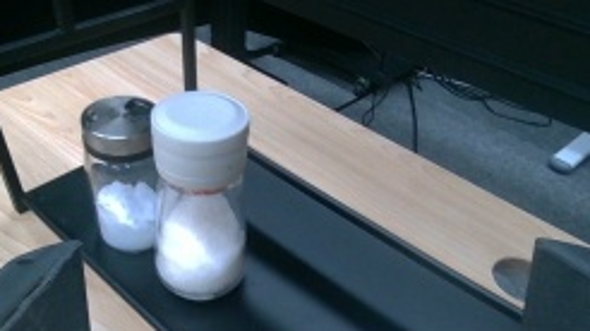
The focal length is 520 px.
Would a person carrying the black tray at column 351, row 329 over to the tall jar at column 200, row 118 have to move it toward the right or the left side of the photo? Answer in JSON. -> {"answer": "left"}
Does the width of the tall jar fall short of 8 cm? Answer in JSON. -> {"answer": true}
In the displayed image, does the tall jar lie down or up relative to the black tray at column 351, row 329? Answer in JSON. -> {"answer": "up"}
